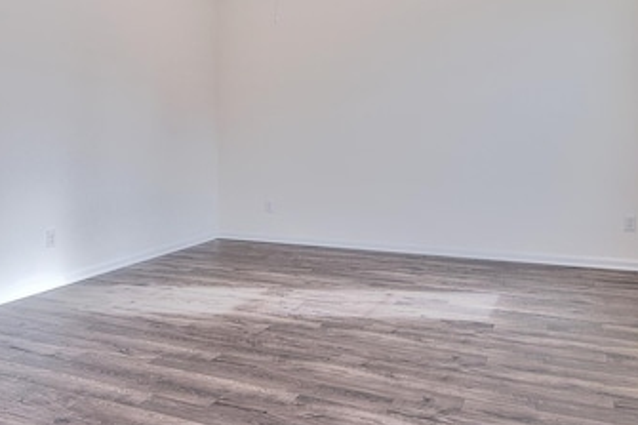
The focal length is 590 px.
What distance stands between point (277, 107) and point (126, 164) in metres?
1.66

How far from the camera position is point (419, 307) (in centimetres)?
383

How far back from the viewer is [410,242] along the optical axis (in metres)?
5.40

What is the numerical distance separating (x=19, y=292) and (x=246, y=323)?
1.66 m

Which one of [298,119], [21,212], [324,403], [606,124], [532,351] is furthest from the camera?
[298,119]

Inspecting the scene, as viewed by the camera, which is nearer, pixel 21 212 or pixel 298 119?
pixel 21 212

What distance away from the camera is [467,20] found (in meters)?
4.96

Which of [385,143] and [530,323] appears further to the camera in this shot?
[385,143]

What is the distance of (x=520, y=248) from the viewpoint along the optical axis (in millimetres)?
5089

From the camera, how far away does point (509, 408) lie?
2.52 metres

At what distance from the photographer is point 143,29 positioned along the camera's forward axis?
15.9 feet

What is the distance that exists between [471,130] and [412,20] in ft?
3.61

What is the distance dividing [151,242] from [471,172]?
2856 millimetres

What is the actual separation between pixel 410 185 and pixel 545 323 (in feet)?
6.62

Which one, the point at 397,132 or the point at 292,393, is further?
the point at 397,132

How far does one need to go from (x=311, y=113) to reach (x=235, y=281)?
195 centimetres

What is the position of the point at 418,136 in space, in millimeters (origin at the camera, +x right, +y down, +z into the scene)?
(863, -690, 5243)

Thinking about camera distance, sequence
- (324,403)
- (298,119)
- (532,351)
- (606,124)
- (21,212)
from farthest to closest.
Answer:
(298,119) > (606,124) > (21,212) > (532,351) > (324,403)

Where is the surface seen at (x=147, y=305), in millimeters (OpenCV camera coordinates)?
(-1119, 594, 3811)

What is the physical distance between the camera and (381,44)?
17.2 ft

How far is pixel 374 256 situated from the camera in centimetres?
530

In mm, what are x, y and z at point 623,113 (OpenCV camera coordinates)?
(2331, -784, 4682)

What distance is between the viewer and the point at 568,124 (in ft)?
15.8
